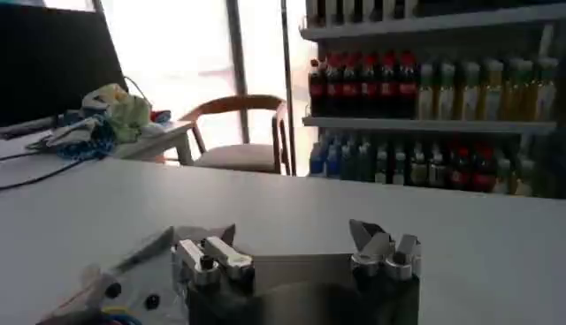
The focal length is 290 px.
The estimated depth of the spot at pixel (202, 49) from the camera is 204.7 centimeters.
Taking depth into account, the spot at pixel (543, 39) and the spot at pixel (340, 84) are 81.9 centimeters apart.
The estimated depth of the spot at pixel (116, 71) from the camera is 115.9 centimeters.
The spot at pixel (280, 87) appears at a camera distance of 193.4 centimeters.
